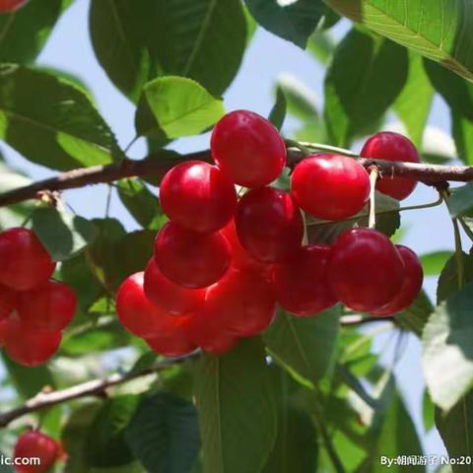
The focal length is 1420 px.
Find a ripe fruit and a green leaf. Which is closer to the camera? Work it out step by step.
Ripe fruit: pixel (365, 269), depth ≈ 33.4 cm
Green leaf: pixel (362, 84), depth ≈ 52.1 cm
Depths: 33.4 < 52.1
Closer: ripe fruit
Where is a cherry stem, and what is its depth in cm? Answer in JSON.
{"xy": [372, 197], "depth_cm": 34.9}
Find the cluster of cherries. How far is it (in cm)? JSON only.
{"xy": [262, 243], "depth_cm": 34.7}
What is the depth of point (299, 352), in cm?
44.0
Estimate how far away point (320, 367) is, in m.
0.447
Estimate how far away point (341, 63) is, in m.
0.522
